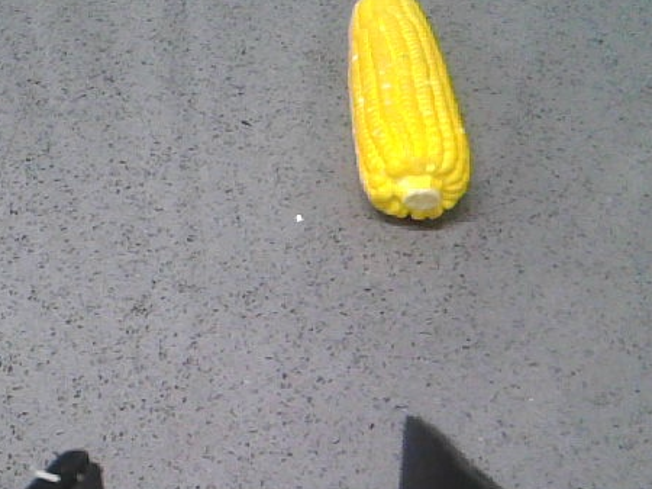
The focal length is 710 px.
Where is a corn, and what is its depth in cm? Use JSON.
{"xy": [409, 134], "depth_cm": 32.6}
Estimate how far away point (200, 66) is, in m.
0.423
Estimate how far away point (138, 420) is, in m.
0.290
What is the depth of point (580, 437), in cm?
28.7
